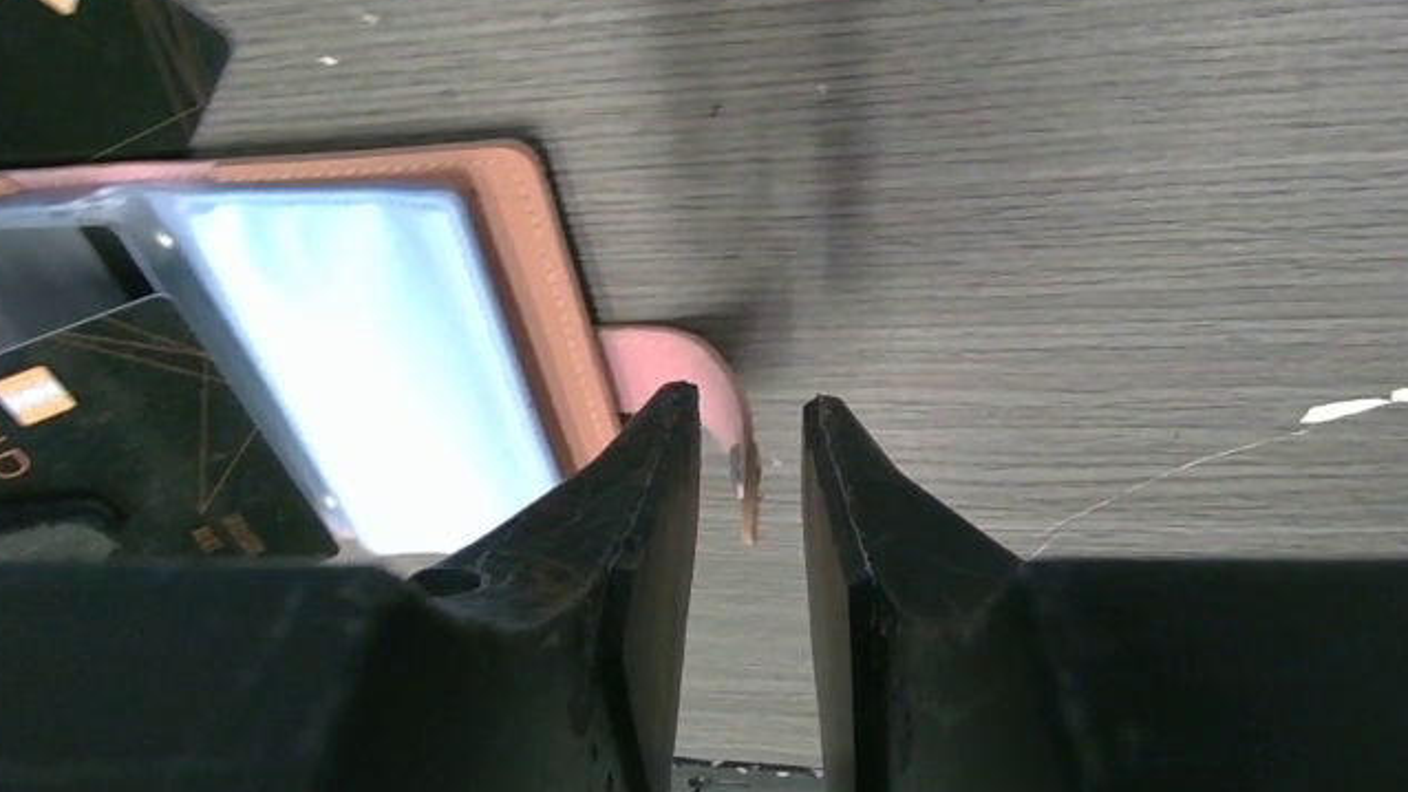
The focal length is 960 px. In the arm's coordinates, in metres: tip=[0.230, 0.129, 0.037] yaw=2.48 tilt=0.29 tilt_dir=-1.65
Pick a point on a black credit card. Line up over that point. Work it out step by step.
Black credit card: pixel (29, 60)
Where the gripper would land: (774, 307)
Gap right in the image ≈ -0.126 m
Gap up in the image ≈ 0.040 m
Image right, in the arm's axes = (cos(yaw), sin(yaw)) = (cos(2.48), sin(2.48)) = (-0.789, 0.614)
Image up, in the arm's axes = (-sin(yaw), cos(yaw)) = (-0.614, -0.789)
Move = gap right × image right + gap up × image up = -0.126 × (-0.789, 0.614) + 0.040 × (-0.614, -0.789) = (0.075, -0.109) m
New position = tip + move = (0.230, 0.129) + (0.075, -0.109) = (0.305, 0.020) m
Distance to move = √(0.075² + (-0.109)²) = 0.132 m
Lined up before moving (within 0.02 m)? 0.132 ≥ 0.02, so no
